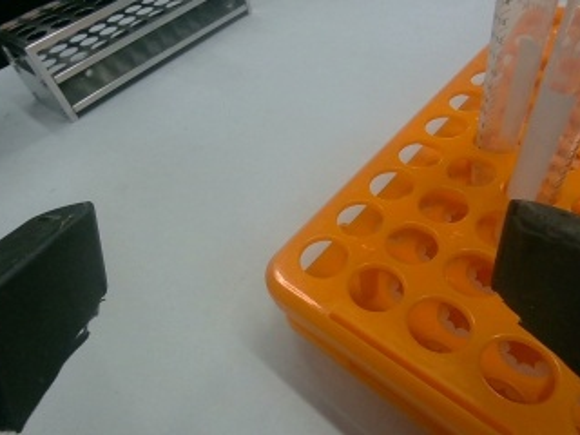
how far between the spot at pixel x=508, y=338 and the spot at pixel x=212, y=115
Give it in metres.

0.270 m

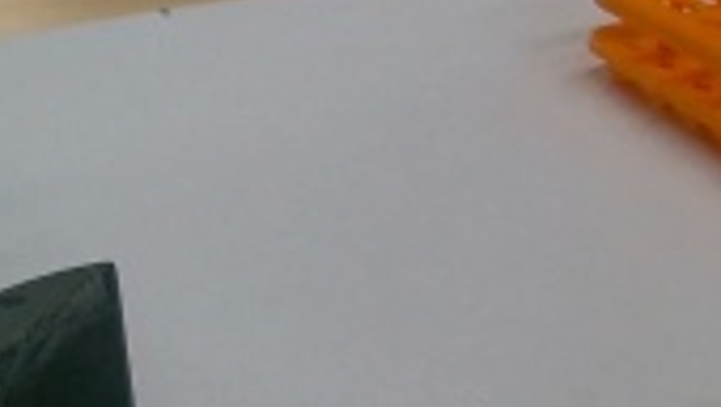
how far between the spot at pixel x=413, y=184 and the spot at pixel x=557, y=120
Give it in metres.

0.091 m

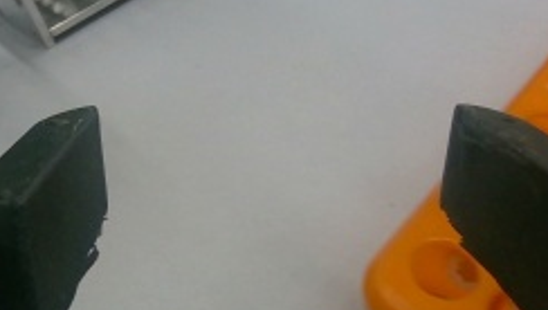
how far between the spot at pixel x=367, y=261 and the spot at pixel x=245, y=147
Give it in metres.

0.088 m

